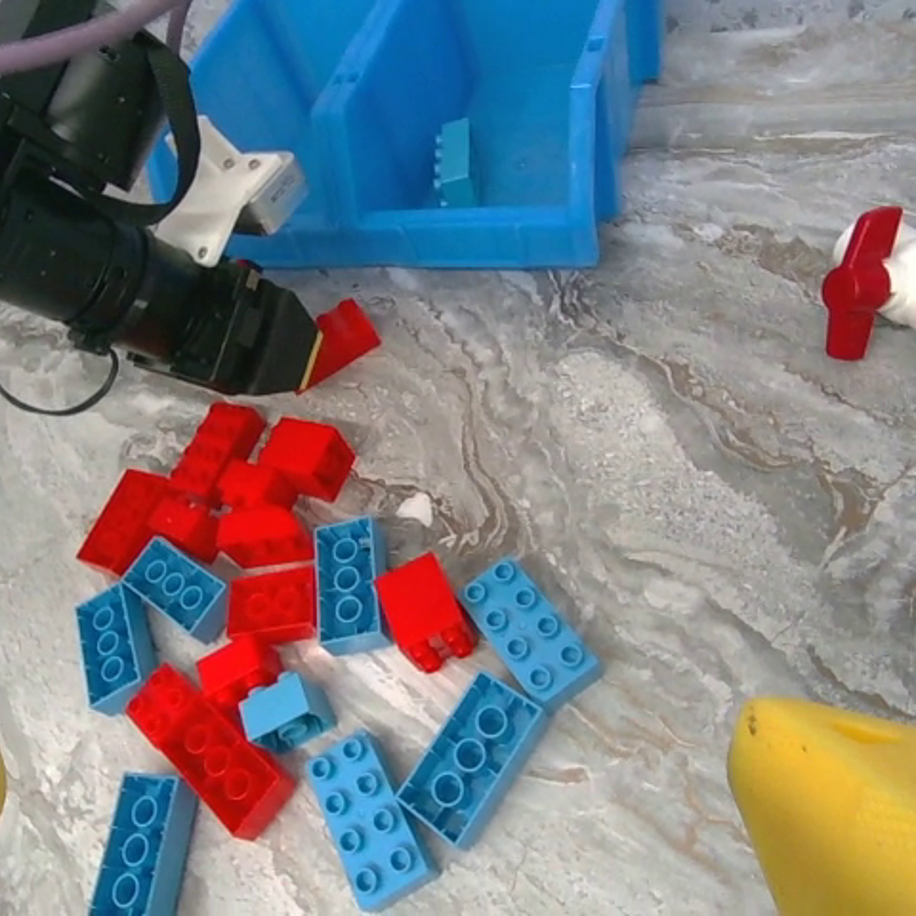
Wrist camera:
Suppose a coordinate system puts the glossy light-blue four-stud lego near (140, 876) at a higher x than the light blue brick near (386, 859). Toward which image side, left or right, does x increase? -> left
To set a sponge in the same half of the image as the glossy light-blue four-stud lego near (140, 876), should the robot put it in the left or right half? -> left
